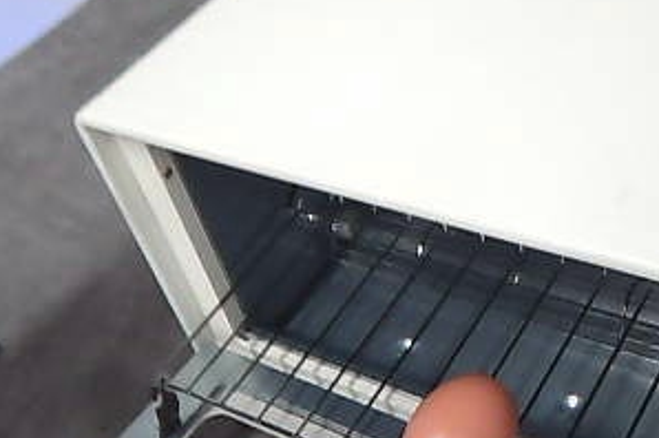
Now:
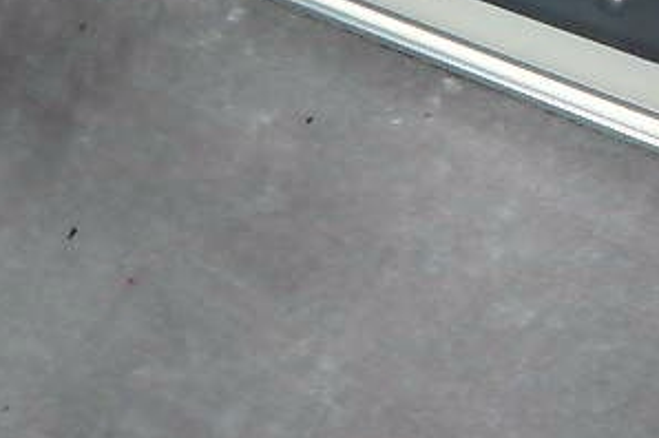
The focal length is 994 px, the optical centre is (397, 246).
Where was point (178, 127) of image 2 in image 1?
out of view
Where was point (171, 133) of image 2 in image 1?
out of view
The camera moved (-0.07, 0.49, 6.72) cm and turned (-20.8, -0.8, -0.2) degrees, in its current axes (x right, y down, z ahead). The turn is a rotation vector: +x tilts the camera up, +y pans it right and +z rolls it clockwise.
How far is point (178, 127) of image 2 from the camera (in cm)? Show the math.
Same point in image 1: out of view, so can't triangulate
Depth ≈ 48.2 cm
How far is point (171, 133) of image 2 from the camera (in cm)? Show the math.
Same point in image 1: out of view, so can't triangulate
Depth ≈ 48.1 cm
